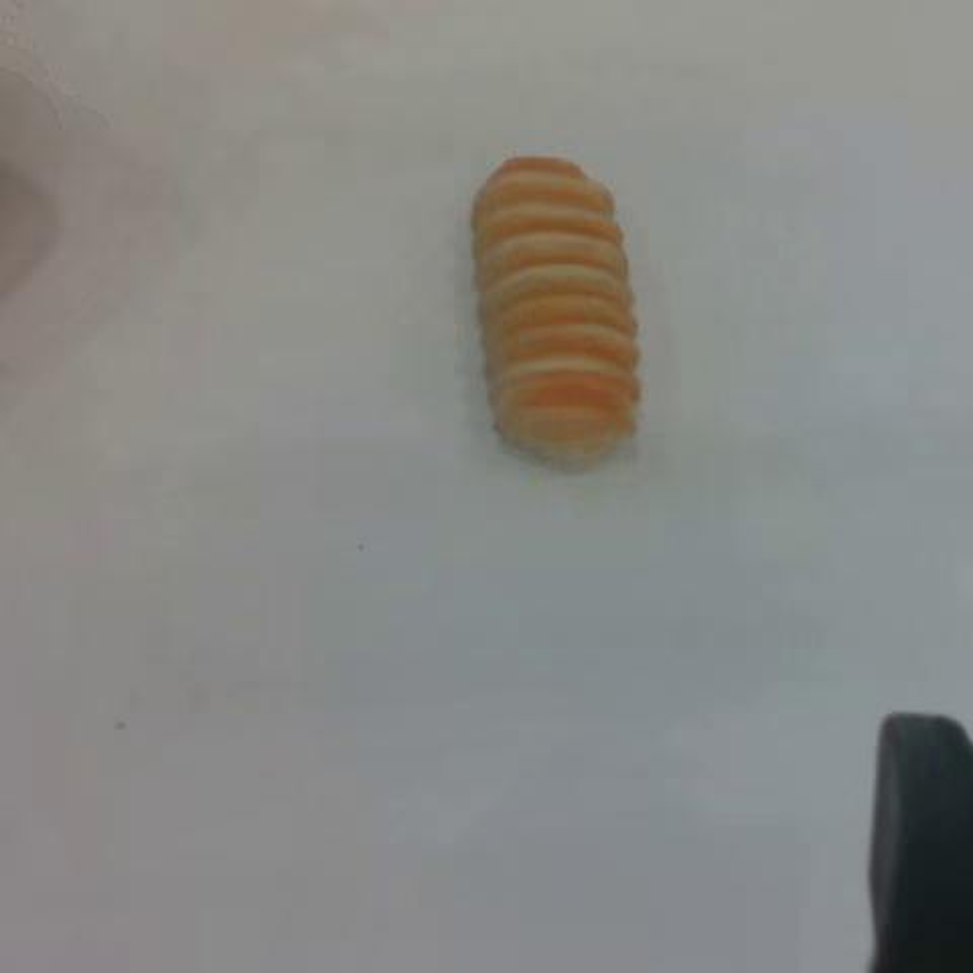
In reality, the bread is 6.3 cm wide.
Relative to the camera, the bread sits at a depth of 49.1 cm.
